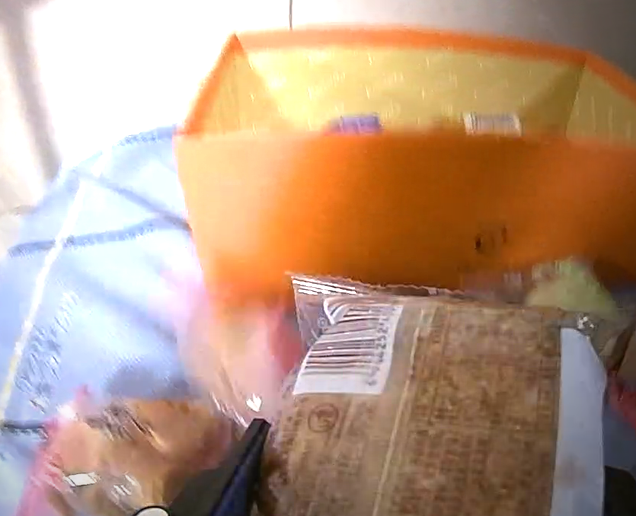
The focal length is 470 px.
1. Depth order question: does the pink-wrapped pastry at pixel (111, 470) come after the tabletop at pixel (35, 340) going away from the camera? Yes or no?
No.
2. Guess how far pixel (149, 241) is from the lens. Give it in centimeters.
Approximately 32.8 cm.
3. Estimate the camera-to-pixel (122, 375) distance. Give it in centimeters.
Approximately 24.3 cm.
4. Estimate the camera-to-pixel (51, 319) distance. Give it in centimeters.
Approximately 27.6 cm.
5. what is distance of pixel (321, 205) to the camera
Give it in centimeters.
Approximately 22.8 cm.
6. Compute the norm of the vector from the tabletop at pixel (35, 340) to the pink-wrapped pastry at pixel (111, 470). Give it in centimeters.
Approximately 14.7 cm.
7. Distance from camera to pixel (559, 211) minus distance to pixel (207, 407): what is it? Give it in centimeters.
Approximately 5.4 cm.
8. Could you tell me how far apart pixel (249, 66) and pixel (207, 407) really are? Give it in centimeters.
Approximately 28.6 cm.
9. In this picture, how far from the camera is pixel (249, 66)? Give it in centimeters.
Approximately 36.6 cm.
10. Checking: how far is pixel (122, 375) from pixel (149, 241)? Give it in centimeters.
Approximately 11.5 cm.
